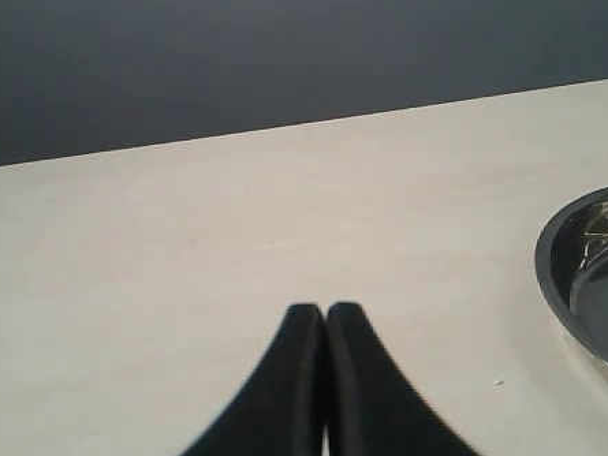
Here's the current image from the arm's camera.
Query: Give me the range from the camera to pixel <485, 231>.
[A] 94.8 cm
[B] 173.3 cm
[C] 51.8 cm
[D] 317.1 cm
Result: C
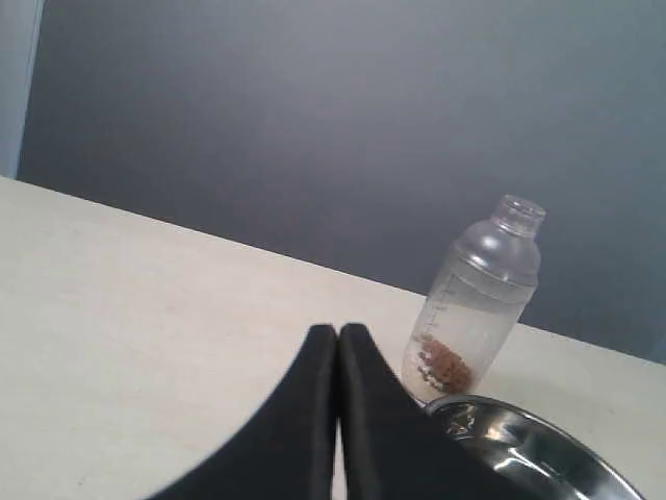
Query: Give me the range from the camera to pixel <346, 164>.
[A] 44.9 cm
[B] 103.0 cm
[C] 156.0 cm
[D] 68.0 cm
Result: B
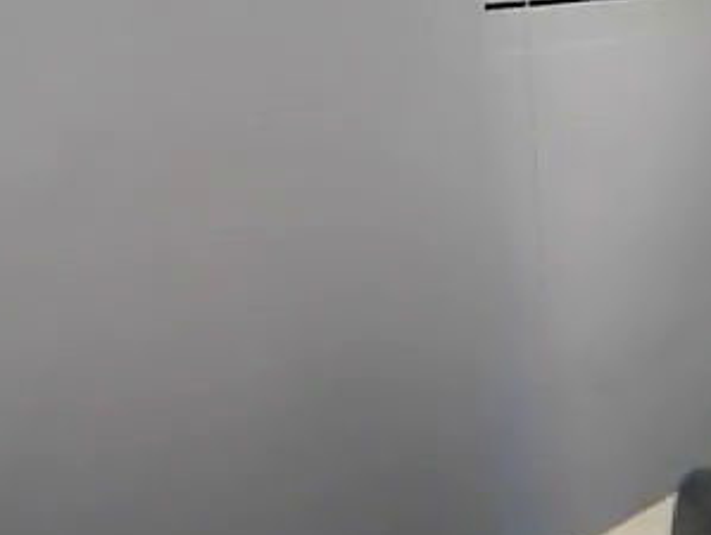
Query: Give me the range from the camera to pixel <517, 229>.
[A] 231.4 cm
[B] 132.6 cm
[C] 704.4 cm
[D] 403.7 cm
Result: B
